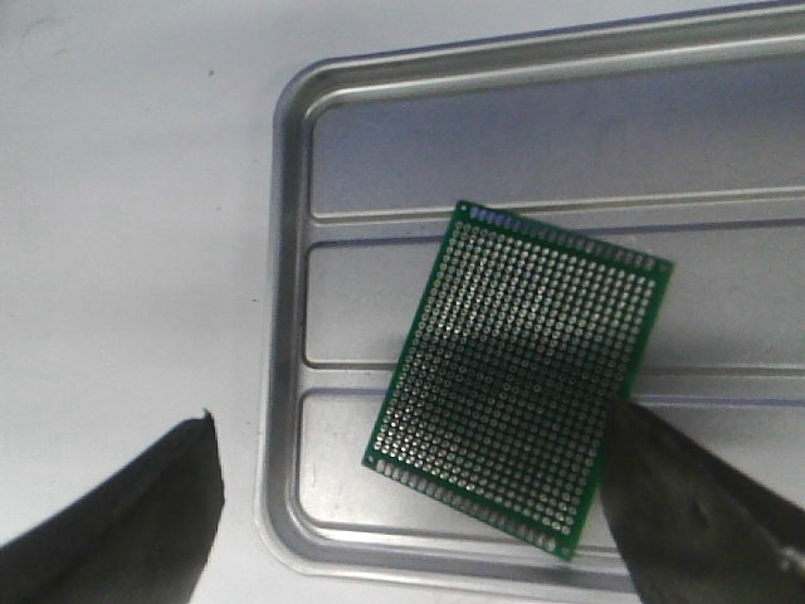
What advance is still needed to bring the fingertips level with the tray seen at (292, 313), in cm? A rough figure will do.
8 centimeters
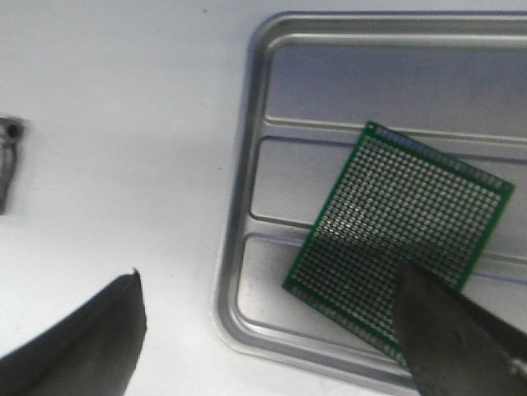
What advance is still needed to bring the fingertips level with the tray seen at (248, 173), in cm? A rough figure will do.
8 centimeters
